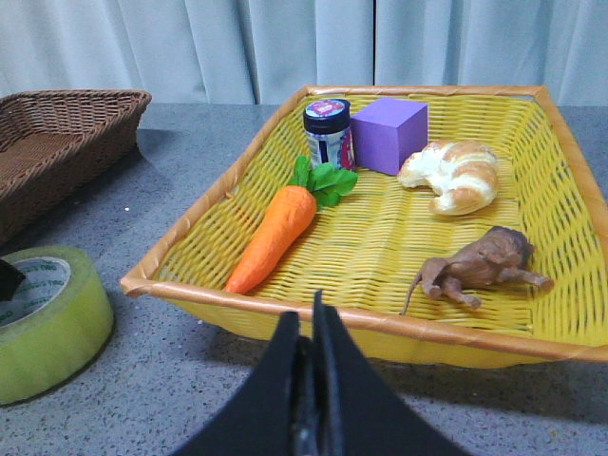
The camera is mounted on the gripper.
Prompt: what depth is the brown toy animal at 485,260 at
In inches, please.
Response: The brown toy animal at 485,260 sits 13.1 in from the camera.

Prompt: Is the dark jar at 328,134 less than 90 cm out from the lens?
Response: yes

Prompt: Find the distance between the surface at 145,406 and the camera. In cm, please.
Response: The z-distance from the camera to the surface at 145,406 is 30.1 cm.

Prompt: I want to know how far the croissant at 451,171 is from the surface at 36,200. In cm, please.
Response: The segment joining the croissant at 451,171 and the surface at 36,200 has a length of 41.4 cm.

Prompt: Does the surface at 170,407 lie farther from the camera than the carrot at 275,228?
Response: no

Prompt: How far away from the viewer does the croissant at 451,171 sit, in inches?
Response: The croissant at 451,171 is at a depth of 17.3 in.

